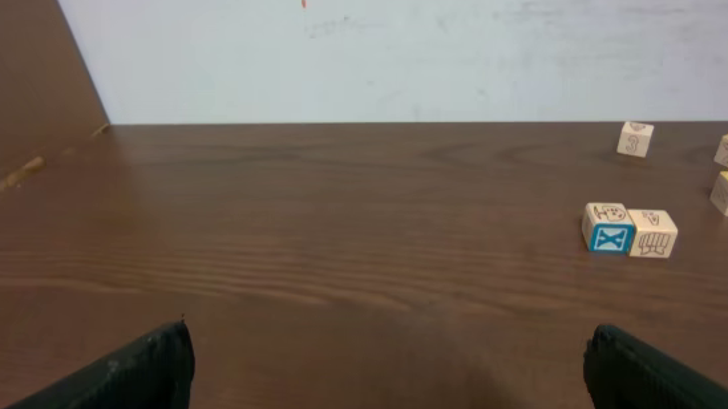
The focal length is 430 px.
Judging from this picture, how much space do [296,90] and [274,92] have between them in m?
0.03

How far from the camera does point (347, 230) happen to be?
409 millimetres

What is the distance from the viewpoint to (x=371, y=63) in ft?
1.88

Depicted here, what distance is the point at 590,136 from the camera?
20.66 inches

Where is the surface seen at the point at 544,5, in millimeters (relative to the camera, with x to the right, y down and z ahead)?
(215, -238, 495)

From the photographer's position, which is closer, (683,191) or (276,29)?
(683,191)

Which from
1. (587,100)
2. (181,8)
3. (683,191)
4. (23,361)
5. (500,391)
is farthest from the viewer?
(181,8)

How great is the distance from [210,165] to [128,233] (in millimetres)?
141

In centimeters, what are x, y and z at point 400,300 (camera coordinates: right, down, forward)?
(2.8, 7.3, 32.9)

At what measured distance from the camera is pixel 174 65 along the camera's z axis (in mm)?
629

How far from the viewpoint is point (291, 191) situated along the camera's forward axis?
0.48 m

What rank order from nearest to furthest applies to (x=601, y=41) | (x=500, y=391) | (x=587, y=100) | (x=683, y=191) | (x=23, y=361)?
(x=500, y=391) < (x=23, y=361) < (x=683, y=191) < (x=601, y=41) < (x=587, y=100)

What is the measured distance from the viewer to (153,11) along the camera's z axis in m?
0.59

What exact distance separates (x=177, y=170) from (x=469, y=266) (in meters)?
0.39

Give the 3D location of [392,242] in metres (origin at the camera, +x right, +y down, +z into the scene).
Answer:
(0.026, 0.034, 0.387)

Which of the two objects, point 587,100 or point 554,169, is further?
point 587,100

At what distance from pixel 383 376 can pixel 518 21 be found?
444 millimetres

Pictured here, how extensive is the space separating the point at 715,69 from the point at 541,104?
0.680 ft

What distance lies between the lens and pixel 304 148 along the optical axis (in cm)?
57.1

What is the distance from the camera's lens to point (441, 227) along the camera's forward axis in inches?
15.68

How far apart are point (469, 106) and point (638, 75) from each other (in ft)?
0.70

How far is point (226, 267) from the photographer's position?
0.38m

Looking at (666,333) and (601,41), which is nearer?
(666,333)
